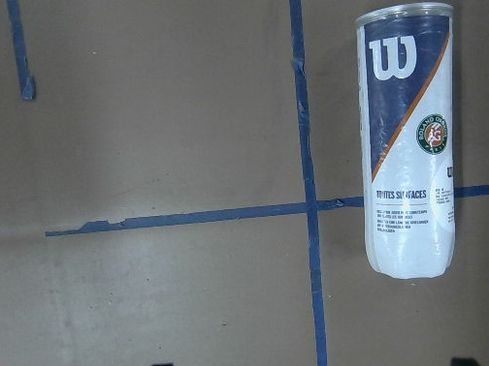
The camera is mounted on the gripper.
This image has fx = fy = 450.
How far off is the tennis ball bucket from whoever took this picture?
A: 718 millimetres B: 348 millimetres C: 169 millimetres
B
For a 200 millimetres opening, is the tennis ball bucket narrow enough?
A: No B: Yes
B
Along whichever side is longest, how long is the tennis ball bucket?
A: 452 millimetres B: 212 millimetres
B
